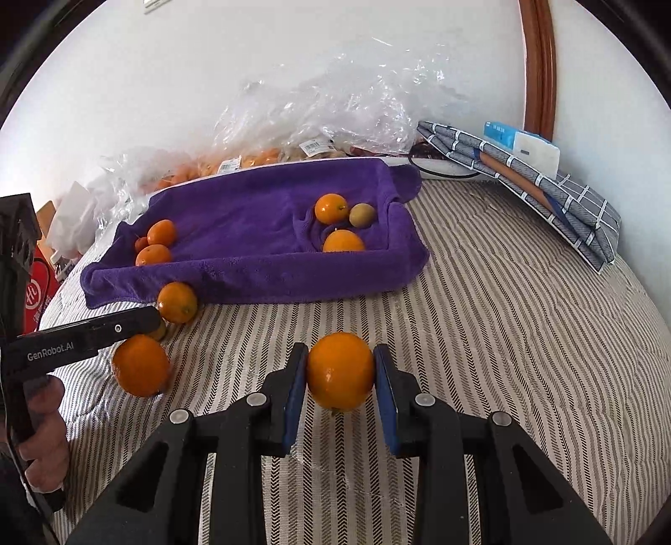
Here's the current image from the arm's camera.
does the spot at pixel x=226, y=402 exceed 32 cm in distance from the camera
Answer in JSON.
Answer:
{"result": false}
camera to the spot at pixel x=366, y=496 longer than camera to the spot at pixel x=175, y=326? Answer in JSON.
Answer:
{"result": false}
How far away does the spot at pixel x=519, y=414 sit from the point where this was shot? In centimeters, please. Answer in JSON.
Answer:
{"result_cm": 10.5}
Check: the spot at pixel x=385, y=490 nearer than 7 cm to camera? Answer in JSON.
Answer:
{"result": false}
